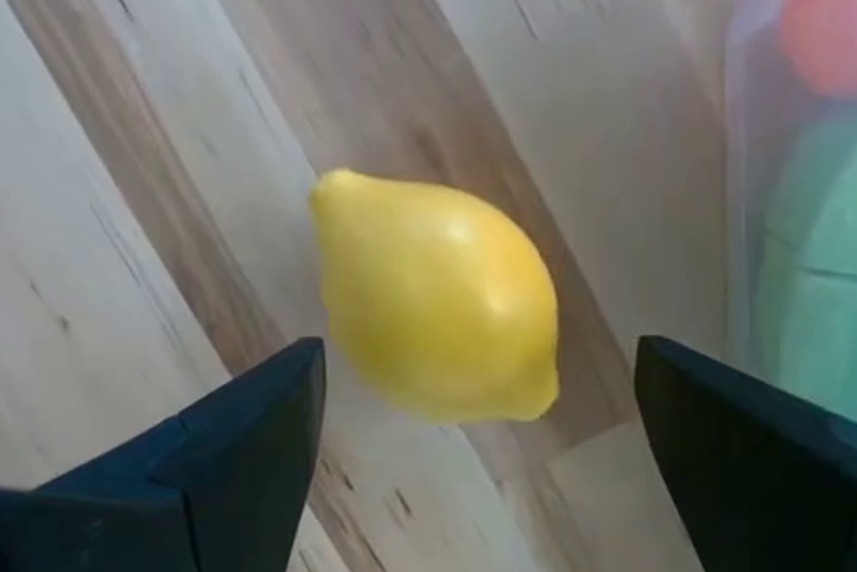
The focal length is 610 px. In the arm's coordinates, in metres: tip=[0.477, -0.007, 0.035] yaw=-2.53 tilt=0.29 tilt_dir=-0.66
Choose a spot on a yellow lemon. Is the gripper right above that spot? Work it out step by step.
Yellow lemon: at (438, 294)
Where the gripper would land: (483, 359)
Error right in the image ≈ -0.008 m
Error up in the image ≈ 0.012 m
Image right, in the arm's axes = (cos(yaw), sin(yaw)) = (cos(-2.53), sin(-2.53)) = (-0.819, -0.574)
Image up, in the arm's axes = (-sin(yaw), cos(yaw)) = (0.574, -0.819)
Move = error right × image right + error up × image up = -0.008 × (-0.819, -0.574) + 0.012 × (0.574, -0.819) = (0.013, -0.005) m
New position = tip + move = (0.477, -0.007) + (0.013, -0.005) = (0.490, -0.012) m
Length of the move = √(0.013² + (-0.005)²) = 0.014 m
Lined up (within 0.02 m)? 0.014 < 0.02, so yes
